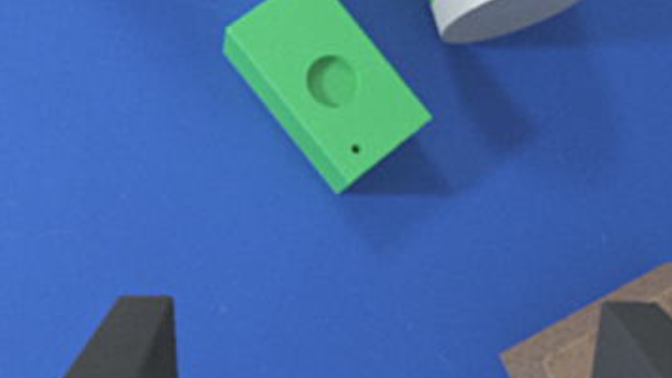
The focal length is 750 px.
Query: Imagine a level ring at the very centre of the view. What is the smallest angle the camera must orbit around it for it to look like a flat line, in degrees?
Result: 75
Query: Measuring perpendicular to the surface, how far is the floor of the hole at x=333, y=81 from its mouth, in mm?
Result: 4
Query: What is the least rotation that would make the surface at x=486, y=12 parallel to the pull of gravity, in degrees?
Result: 0
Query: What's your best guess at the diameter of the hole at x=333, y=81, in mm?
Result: 24
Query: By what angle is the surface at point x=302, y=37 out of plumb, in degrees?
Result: 90
